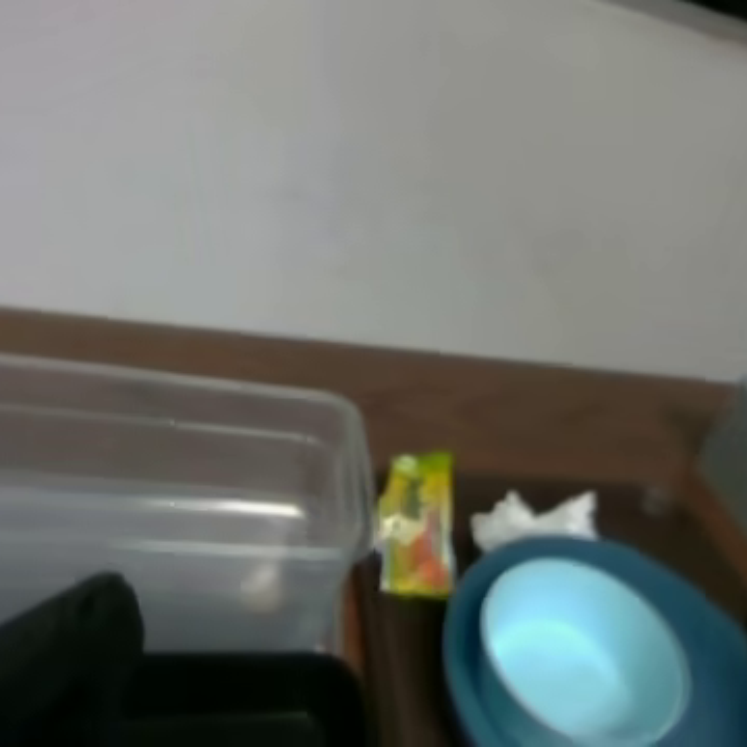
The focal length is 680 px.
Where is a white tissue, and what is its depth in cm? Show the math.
Pixel: (511, 521)
Edges: (471, 525), (595, 510)
Size in pixels = sqrt((595 - 471)**2 + (525 - 510)**2) = 125 px
True size ~ 9.6 cm
Depth = focal length * true size / size in pixels = 680 * 9.6 / 125 = 52.2 cm
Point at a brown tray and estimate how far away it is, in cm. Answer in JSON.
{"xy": [640, 521], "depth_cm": 56.1}
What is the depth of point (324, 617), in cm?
35.5
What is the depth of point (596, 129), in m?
0.624
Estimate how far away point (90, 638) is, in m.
0.083
